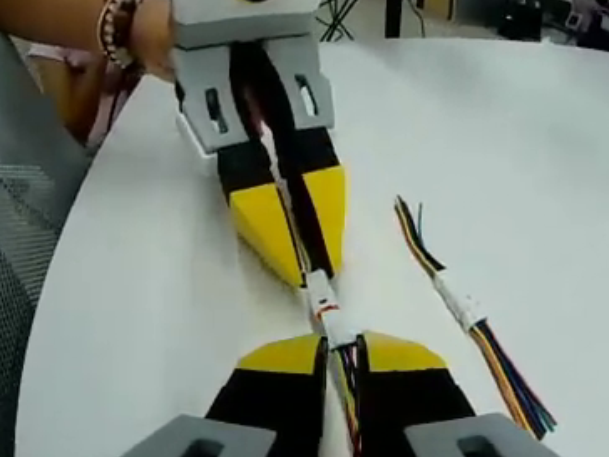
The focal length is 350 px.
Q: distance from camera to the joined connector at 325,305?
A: ~14.9 cm
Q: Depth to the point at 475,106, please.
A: ~33.6 cm
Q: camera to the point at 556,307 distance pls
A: ~15.6 cm
